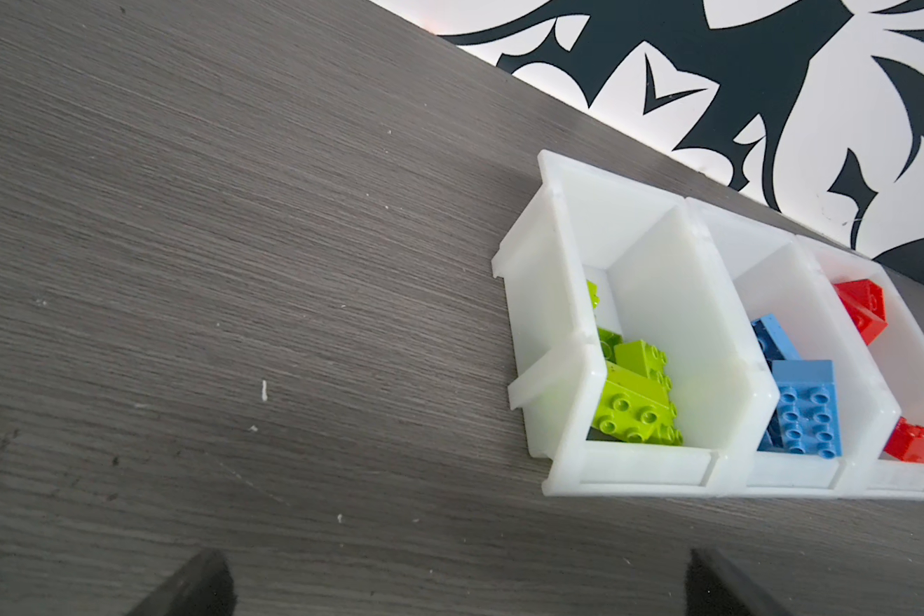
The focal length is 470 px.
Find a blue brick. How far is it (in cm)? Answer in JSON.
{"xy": [807, 404], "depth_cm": 29.9}
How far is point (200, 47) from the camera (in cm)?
32.9
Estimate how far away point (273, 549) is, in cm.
20.2
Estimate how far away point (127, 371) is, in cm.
21.2
